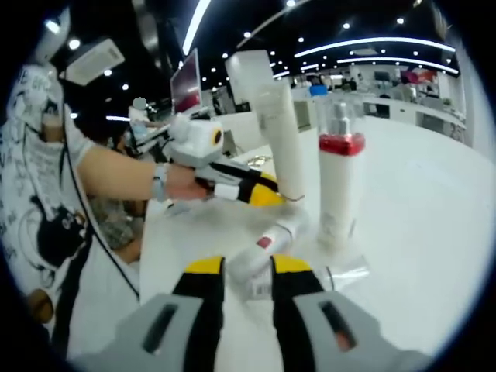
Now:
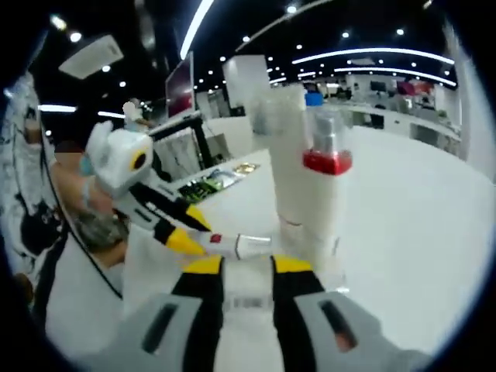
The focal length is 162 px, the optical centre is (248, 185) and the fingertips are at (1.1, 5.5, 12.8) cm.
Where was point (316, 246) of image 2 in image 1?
[334, 228]
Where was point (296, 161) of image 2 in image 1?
[312, 147]
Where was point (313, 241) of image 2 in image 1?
[331, 224]
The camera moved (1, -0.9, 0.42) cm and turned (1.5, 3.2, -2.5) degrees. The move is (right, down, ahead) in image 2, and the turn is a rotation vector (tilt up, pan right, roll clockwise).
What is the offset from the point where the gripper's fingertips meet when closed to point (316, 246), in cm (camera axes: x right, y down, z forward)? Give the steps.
Same point in image 1: (334, 228)
Lens distortion: large, but it has little effect on this depth
Corrected for the turn = (334, 228) rotated by (-1.5, -3.2, 2.5) degrees = (321, 235)
Parallax in y = 235 - 246 = -11 px
Pixels from centre = 235 - 185 = 50 px
Depth = (focal length * move down - pixels from centre * move ahead) / parallax = (162 * (-0.9) - 50 * 0.42) / (-11) = (-145.8 - 21) / (-11) = -166.8 / (-11) = 15.2 cm
Right of the camera ~ 7.2 cm
Down from the camera ~ 6.5 cm
From the fingertips = (right, down, depth) - fingertips = (7.2, 6.5, 15.2) - (1.1, 5.5, 12.8) = (6.1, 1.0, 2.4) cm
Between the fingers? no
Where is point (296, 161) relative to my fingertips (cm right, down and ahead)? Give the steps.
Same point in image 1: (312, 147)
Lens distortion: small
Corrected for the turn = (312, 147) rotated by (-1.5, -3.2, 2.5) degrees = (303, 155)
Parallax in x = 303 - 296 = 7 px, too small to triangulate
Depth ~ 15.1 cm
Right of the camera ~ 4.7 cm
Down from the camera ~ -2.3 cm
From the fingertips = (right, down, depth) - fingertips = (4.7, -2.3, 15.1) - (1.1, 5.5, 12.8) = (3.6, -7.8, 2.3) cm
Between the fingers? no
